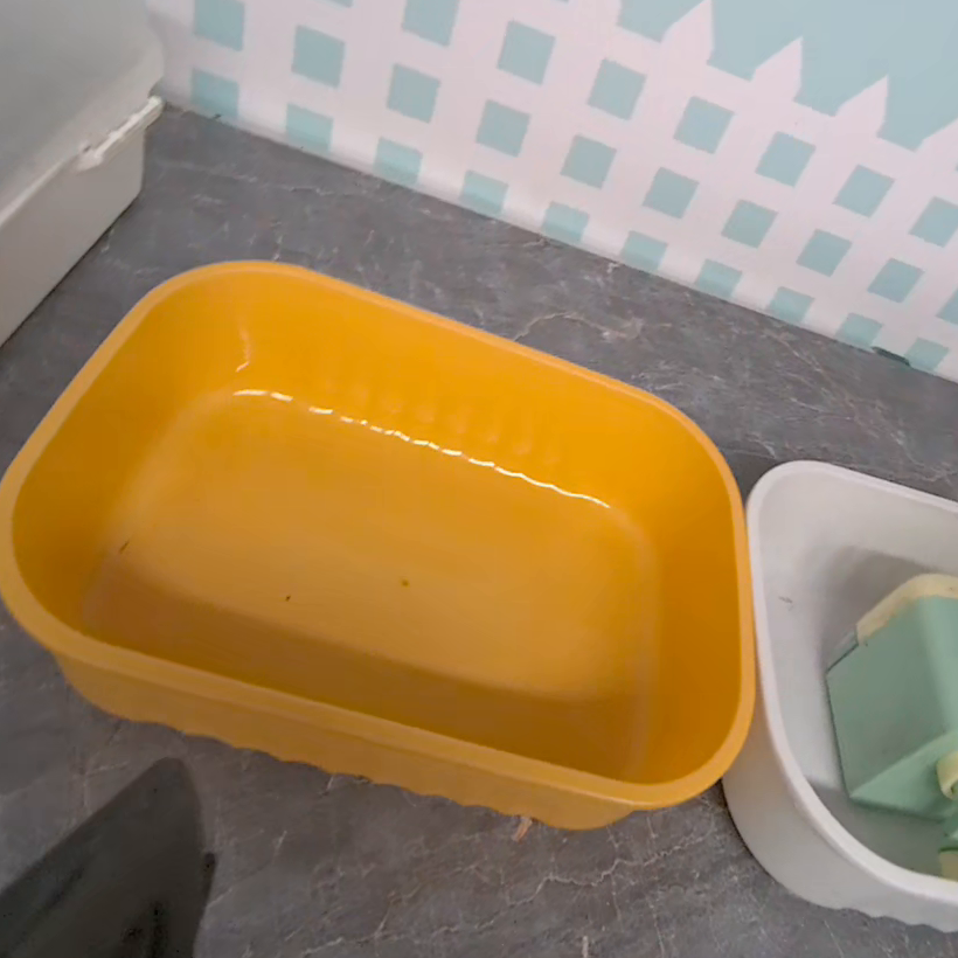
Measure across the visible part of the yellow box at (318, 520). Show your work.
Physical size ≈ 24.5 cm
Edges: (26, 444), (751, 634)
Apparent size = √((751 - 26)² + (634 - 444)²) = 749 px
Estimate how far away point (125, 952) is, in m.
0.086
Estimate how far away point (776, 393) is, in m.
0.500
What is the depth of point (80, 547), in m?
0.267
